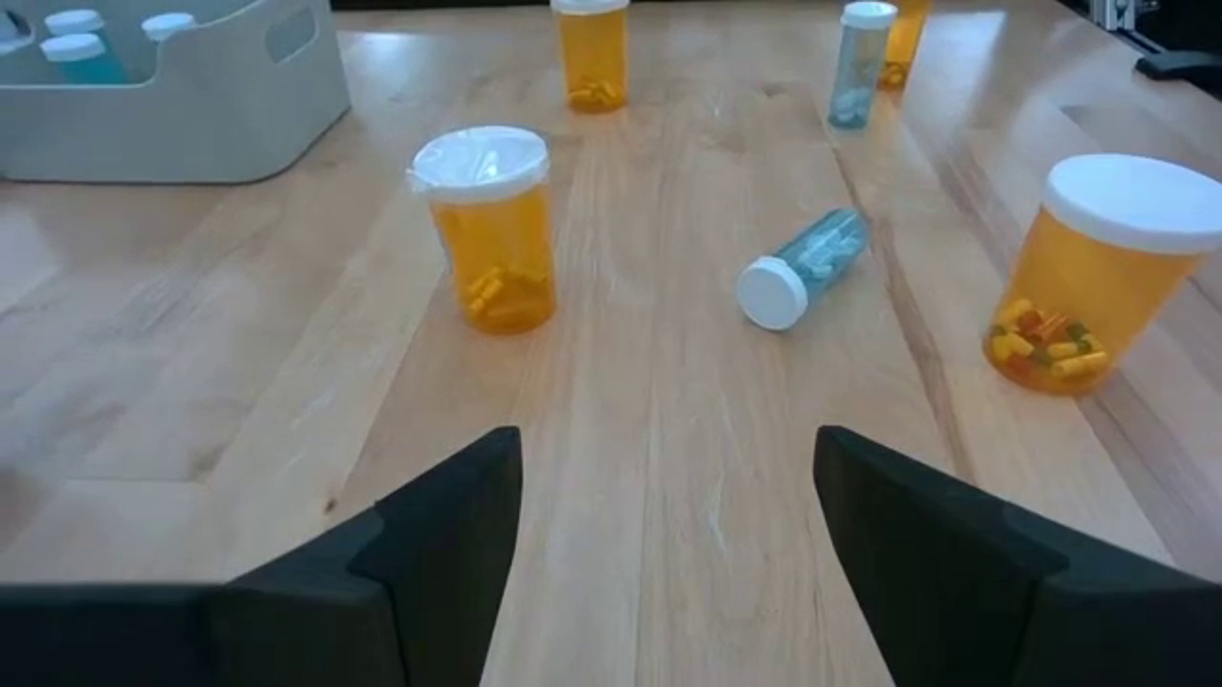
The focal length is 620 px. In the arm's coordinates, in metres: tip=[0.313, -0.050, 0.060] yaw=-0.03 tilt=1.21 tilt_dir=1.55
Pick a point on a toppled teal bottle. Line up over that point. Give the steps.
Toppled teal bottle: pixel (806, 266)
Spot straight below the gripper: (663, 634)
Gap right in the image ≈ 0.060 m
Gap up in the image ≈ 0.126 m
Image right, in the arm's axes = (cos(yaw), sin(yaw)) = (cos(-0.03), sin(-0.03)) = (1.000, -0.030)
Image up, in the arm's axes = (-sin(yaw), cos(yaw)) = (0.030, 1.000)
Move = gap right × image right + gap up × image up = 0.060 × (1.000, -0.030) + 0.126 × (0.030, 1.000) = (0.064, 0.124) m
Target = tip + move = (0.313, -0.050) + (0.064, 0.124) = (0.377, 0.074) m
Length of the move = √(0.064² + 0.124²) = 0.140 m
Lined up to begin with (within 0.02 m)? 0.140 ≥ 0.02, so no
